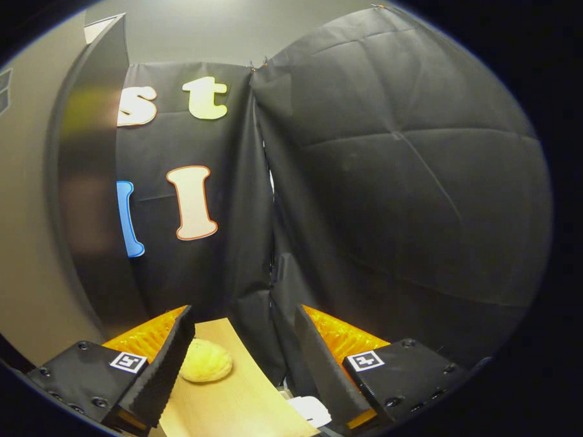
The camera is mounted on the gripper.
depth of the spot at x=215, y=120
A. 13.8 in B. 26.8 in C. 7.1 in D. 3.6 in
B
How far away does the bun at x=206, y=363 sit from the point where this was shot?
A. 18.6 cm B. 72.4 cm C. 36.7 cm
C
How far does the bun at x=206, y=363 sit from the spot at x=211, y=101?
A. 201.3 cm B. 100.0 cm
B
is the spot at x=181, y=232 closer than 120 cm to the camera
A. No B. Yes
B
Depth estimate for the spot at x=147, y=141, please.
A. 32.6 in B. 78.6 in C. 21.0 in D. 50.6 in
C
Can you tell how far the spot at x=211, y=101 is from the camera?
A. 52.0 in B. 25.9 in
B
